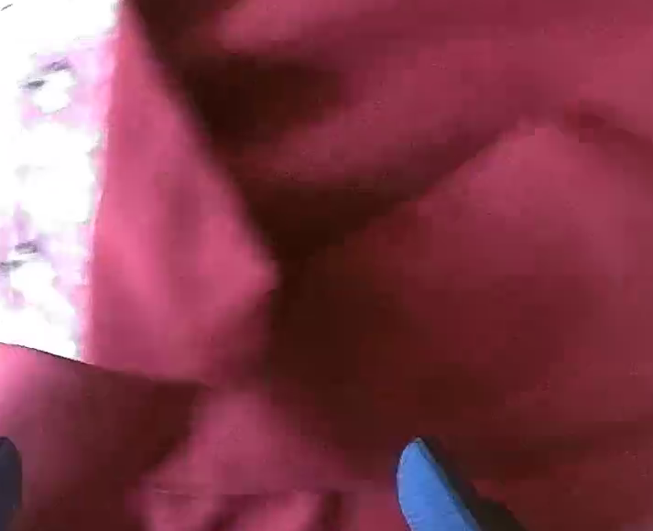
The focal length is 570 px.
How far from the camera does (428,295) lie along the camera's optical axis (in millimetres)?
213

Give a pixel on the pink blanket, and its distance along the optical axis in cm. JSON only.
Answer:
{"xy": [34, 158], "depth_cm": 35.3}

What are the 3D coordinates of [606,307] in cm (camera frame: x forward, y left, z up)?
(18.7, -10.3, -1.3)

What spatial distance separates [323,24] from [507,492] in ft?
0.698

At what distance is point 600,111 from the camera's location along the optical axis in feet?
0.608

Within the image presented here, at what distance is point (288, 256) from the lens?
240 mm

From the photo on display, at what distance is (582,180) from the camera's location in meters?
0.197

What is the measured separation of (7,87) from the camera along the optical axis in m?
0.375

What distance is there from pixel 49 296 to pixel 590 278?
1.022 feet

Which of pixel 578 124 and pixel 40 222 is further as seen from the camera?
pixel 40 222

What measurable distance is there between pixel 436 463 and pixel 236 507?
0.174 metres

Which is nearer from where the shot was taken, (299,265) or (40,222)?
(299,265)

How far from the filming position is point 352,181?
0.235 m

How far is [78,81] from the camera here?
1.123 feet

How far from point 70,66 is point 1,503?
0.340 m

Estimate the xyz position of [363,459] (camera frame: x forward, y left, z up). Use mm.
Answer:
(213, -16, -75)

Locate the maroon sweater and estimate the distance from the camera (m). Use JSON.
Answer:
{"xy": [519, 195], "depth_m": 0.206}

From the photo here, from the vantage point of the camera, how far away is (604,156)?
0.191 m

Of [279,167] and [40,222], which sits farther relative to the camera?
[40,222]
